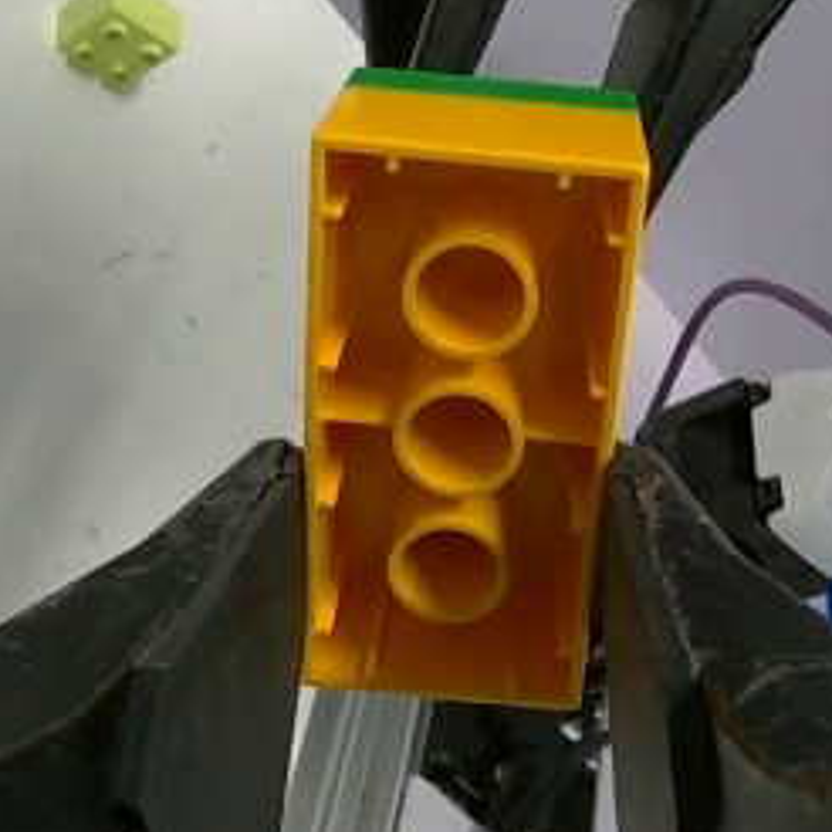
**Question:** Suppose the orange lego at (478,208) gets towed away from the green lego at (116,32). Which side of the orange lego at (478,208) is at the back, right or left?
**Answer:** left

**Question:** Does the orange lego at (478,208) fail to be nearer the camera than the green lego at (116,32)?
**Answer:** no

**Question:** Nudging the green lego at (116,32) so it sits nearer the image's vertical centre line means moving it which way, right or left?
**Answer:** right

